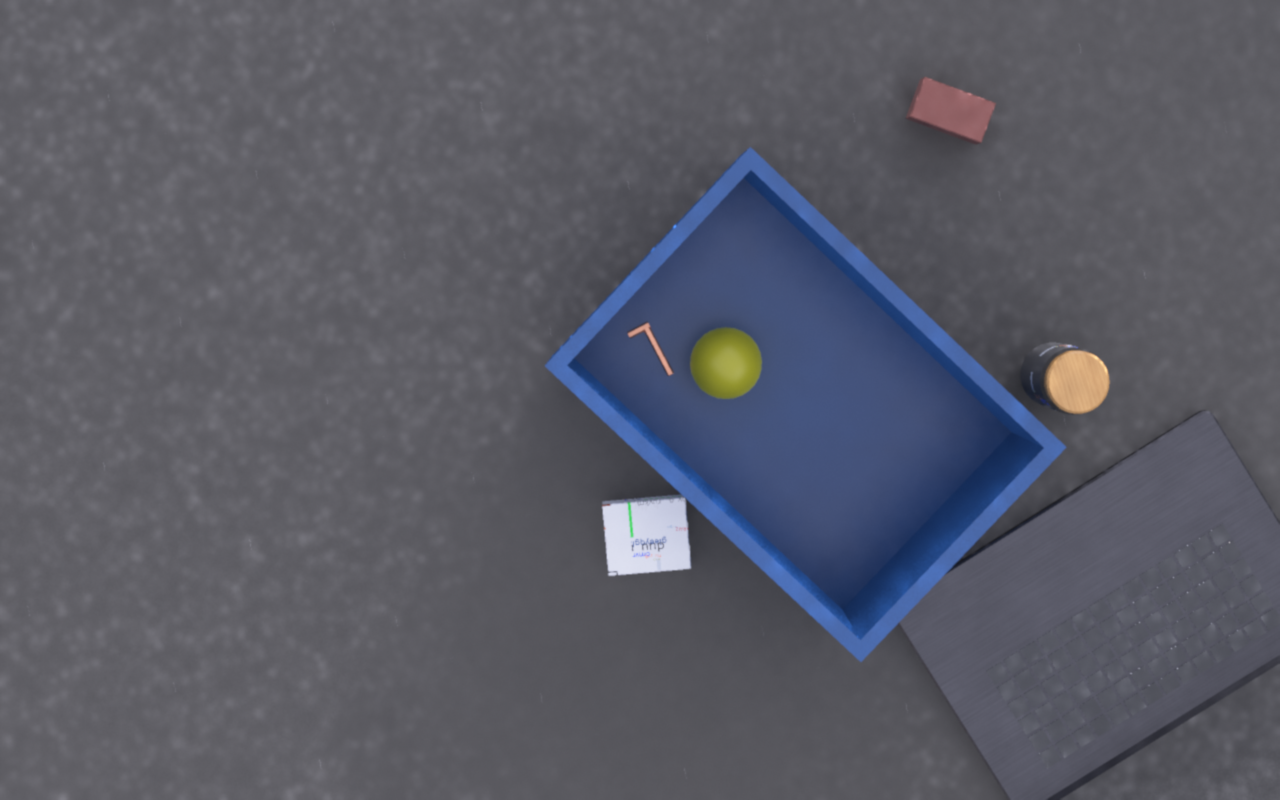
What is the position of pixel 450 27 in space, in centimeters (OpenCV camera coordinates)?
(-17.7, -34.9, 207.9)

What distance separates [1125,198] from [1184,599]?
384 mm

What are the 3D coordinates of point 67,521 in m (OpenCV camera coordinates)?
(-0.543, 0.115, 2.109)

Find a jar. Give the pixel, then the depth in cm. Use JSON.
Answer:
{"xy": [1064, 378], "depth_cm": 197.5}

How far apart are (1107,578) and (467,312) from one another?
656 millimetres

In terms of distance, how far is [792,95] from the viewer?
2085 millimetres

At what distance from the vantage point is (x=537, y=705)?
212.3cm

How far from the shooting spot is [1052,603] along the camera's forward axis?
2.106 metres

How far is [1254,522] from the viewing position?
210.2 centimetres

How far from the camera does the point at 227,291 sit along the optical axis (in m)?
2.095

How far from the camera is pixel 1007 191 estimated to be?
2.092 m

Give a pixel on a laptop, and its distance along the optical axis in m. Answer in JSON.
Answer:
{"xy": [1122, 634], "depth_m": 2.108}

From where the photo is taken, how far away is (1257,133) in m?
2.089

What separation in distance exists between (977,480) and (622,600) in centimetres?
35.4

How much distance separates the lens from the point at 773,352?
2.098 m

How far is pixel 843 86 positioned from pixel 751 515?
413 millimetres
